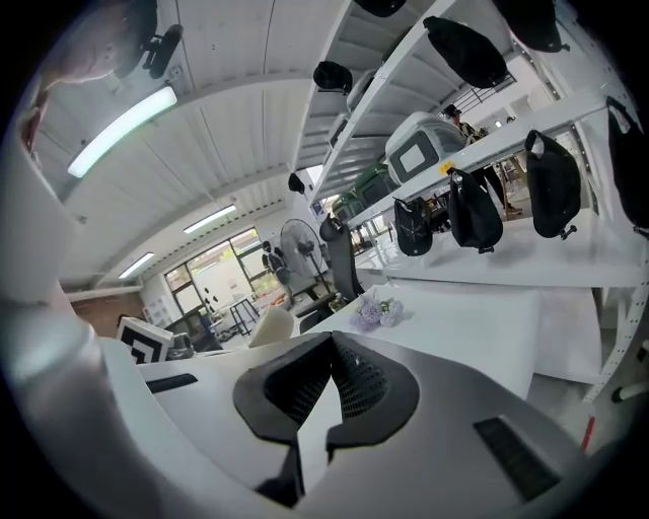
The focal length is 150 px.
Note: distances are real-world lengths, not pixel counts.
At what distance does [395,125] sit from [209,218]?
11.039 feet

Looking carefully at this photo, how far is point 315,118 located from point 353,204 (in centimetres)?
73.4

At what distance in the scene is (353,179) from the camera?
4.863 feet

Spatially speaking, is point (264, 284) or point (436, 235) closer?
point (436, 235)

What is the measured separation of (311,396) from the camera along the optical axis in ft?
0.260

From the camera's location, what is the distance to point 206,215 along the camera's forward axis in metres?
2.984

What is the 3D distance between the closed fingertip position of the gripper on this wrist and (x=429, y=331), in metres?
0.345

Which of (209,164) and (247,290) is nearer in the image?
(209,164)

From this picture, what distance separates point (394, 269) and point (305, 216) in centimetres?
396.1

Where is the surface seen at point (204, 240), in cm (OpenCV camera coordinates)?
(-361.3, -51.6, 367.9)

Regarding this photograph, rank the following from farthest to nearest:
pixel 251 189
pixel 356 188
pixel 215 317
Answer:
pixel 215 317 > pixel 251 189 > pixel 356 188

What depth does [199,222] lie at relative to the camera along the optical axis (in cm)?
247.2

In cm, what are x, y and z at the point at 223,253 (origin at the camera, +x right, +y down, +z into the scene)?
(-306.3, -13.6, 390.5)

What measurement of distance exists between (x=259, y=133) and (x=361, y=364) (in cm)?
279.2

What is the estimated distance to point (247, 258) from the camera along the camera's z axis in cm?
401.6

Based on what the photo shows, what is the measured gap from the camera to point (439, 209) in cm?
158.2

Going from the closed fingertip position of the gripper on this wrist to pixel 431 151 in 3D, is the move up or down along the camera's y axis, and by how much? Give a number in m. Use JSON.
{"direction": "up", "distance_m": 0.446}

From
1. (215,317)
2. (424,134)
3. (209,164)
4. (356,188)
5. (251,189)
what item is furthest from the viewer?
(215,317)

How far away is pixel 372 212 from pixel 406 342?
0.656 meters

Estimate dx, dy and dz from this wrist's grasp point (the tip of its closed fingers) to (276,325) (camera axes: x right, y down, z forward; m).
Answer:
(-0.061, 0.033, 0.074)

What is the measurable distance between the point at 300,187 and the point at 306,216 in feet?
9.809

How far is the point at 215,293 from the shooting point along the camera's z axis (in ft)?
12.685

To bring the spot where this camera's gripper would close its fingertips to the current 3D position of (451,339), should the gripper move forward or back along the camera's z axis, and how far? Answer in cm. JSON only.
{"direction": "forward", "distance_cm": 14.8}

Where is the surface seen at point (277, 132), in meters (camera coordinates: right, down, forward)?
(-0.825, -1.986, 1.936)

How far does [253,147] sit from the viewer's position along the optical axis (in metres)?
2.001

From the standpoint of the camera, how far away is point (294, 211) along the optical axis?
436.3cm

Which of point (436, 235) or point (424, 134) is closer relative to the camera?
point (424, 134)
